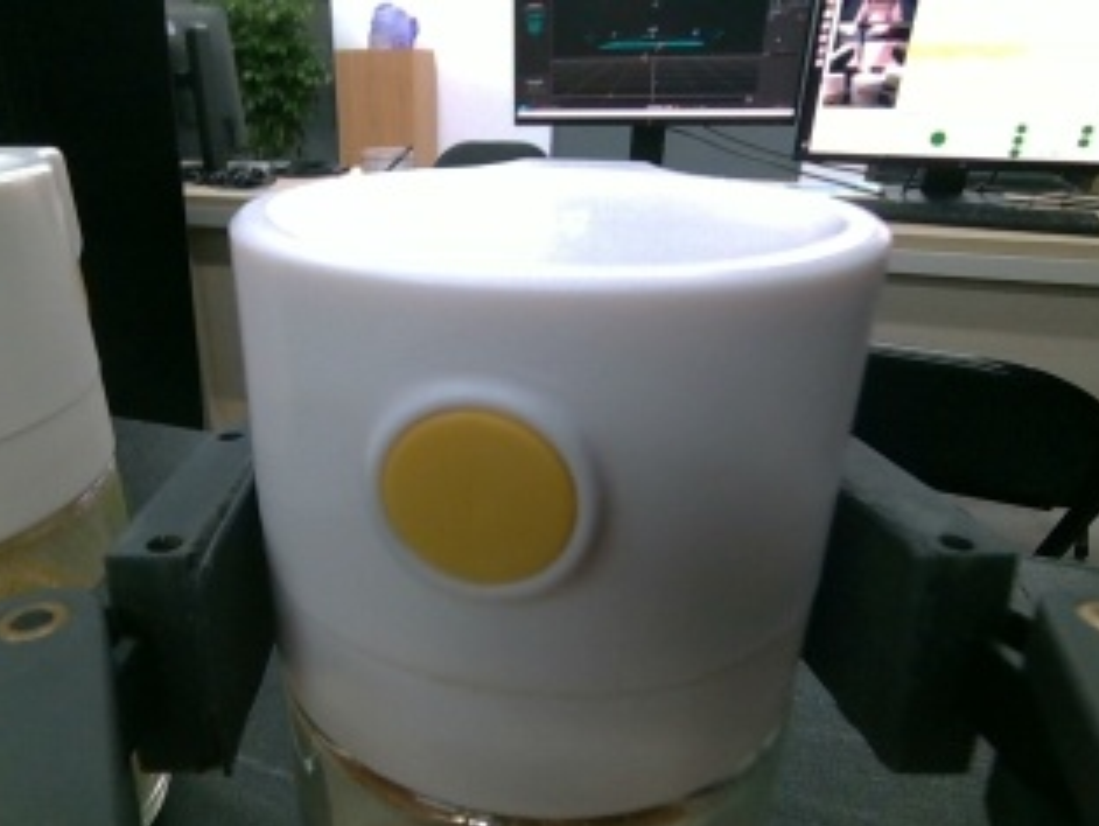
**Question:** Could you tell me the width of the yellow round button at <477, 477>? In centimetres, please. Answer in JSON.
**Answer:** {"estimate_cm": 1.5}

**Question:** how far away is the yellow round button at <477, 477> from the camera in this shot
In centimetres, please. Answer in JSON.
**Answer:** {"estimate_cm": 5.7}

